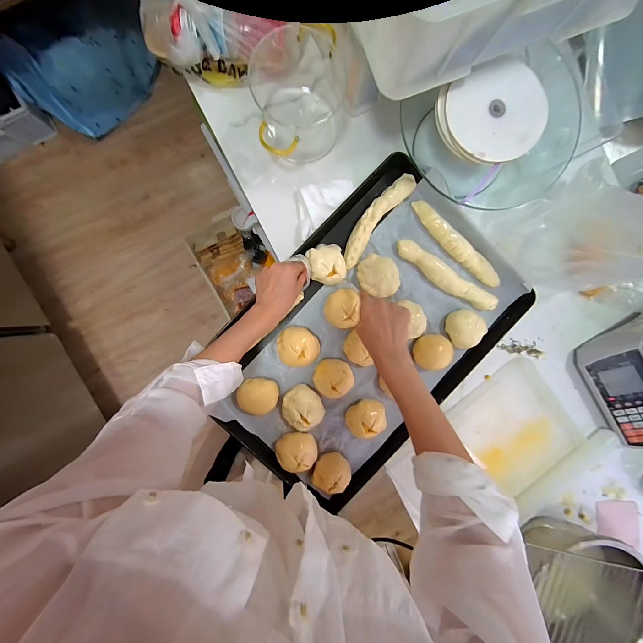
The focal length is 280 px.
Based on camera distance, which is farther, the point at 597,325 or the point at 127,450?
the point at 597,325

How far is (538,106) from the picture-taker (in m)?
0.429

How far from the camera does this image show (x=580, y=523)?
60.3 centimetres

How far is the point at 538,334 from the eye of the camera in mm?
580

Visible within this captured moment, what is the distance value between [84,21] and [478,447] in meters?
1.834

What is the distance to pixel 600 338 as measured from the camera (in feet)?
1.881

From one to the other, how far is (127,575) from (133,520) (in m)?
0.041

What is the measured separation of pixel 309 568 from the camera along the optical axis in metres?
0.217

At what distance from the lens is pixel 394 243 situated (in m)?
0.547

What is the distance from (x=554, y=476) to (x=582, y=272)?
429mm

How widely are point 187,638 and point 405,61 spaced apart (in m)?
0.550

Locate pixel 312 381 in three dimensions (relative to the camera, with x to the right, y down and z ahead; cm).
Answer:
(-1.8, 11.7, 54.1)

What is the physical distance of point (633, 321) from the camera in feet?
1.839

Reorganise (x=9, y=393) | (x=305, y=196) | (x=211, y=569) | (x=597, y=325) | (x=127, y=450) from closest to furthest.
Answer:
1. (x=211, y=569)
2. (x=127, y=450)
3. (x=305, y=196)
4. (x=597, y=325)
5. (x=9, y=393)

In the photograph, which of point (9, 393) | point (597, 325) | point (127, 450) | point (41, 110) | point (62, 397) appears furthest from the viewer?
point (41, 110)

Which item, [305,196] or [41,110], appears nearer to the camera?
[305,196]

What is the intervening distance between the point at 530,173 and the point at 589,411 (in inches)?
20.11

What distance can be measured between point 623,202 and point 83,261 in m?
1.774

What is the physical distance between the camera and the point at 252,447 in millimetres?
538

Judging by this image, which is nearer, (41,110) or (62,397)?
(62,397)

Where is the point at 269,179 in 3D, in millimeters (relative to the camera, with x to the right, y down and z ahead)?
(-101, -273, 536)

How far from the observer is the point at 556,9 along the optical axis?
351 millimetres

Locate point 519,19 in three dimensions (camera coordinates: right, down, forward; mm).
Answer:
(240, -368, 339)
